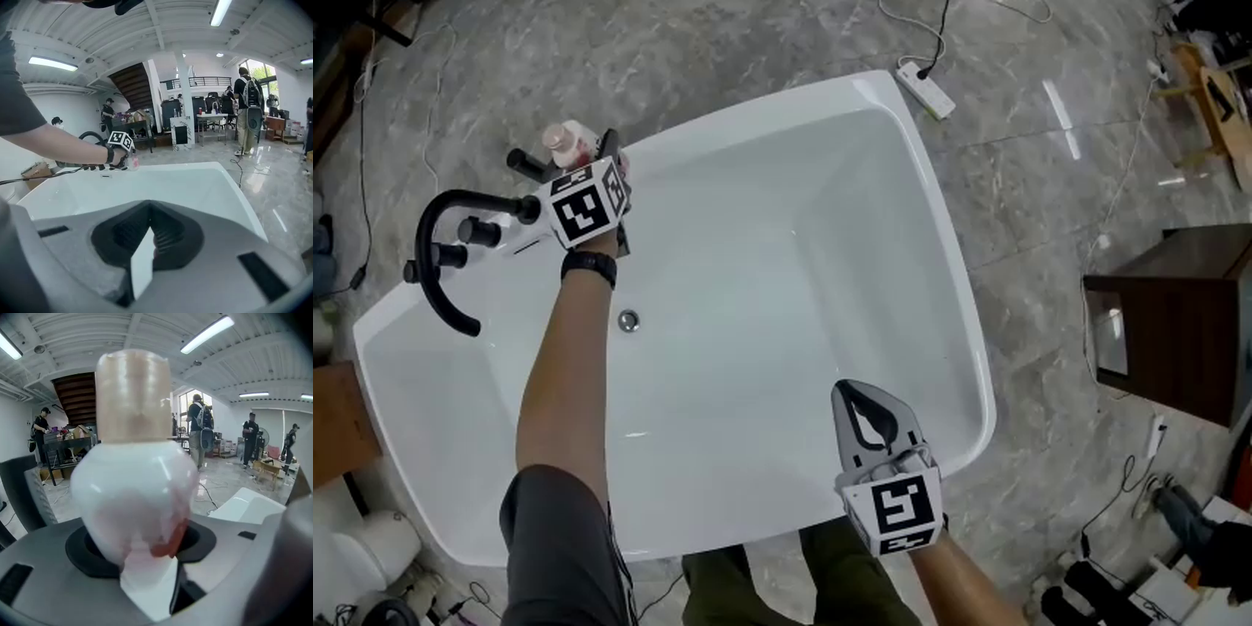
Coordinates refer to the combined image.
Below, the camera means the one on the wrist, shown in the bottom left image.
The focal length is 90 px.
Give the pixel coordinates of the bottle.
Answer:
(133, 491)

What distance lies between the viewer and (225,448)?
4.278 m

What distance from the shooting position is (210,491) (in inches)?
53.67

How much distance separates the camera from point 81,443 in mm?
1283

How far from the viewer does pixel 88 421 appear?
2.776 m

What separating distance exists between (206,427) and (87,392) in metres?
3.404

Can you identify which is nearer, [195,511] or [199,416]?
[195,511]

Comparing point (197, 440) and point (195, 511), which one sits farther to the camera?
point (197, 440)

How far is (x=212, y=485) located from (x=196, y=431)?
1.123 metres

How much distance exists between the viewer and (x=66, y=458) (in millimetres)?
1578

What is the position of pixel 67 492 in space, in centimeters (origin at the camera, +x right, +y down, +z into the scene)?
(-146.1, 41.1, 108.9)

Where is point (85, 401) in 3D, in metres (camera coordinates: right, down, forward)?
(-2.281, -2.301, 2.093)

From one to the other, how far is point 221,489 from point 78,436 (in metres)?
2.863

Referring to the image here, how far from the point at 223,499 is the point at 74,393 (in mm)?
4274

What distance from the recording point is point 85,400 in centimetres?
202.1

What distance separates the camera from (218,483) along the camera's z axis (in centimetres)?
156.7

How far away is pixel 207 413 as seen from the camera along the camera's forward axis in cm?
160.0
